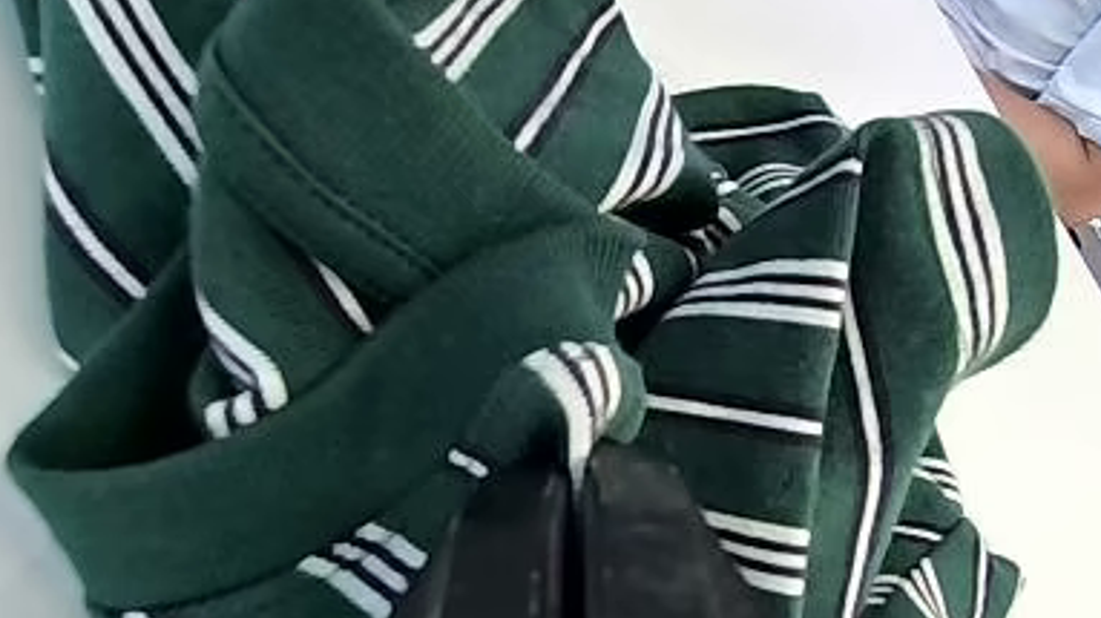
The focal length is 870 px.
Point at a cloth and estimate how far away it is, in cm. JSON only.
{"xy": [395, 231], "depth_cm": 10.6}
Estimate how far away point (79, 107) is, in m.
0.13
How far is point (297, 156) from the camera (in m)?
0.10
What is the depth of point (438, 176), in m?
0.11
